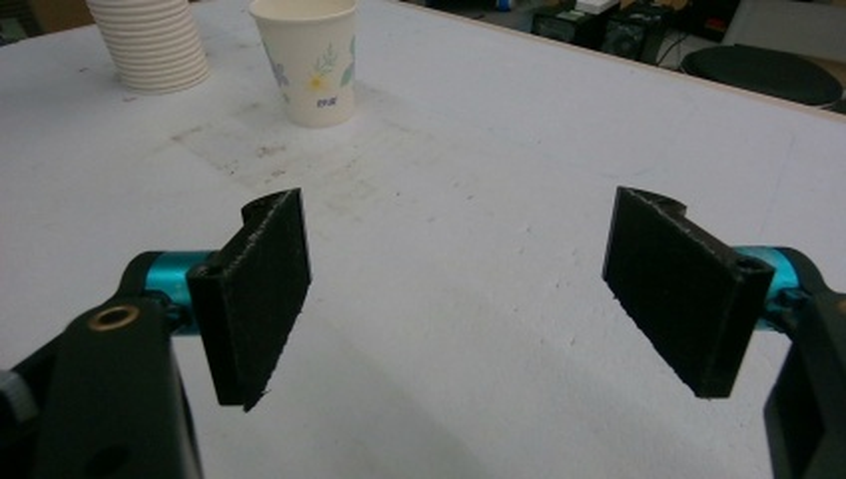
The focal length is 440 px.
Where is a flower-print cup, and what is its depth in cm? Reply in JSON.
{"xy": [306, 26], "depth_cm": 27.5}
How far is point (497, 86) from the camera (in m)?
0.387
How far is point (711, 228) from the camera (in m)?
0.249
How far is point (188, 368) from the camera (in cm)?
18.2
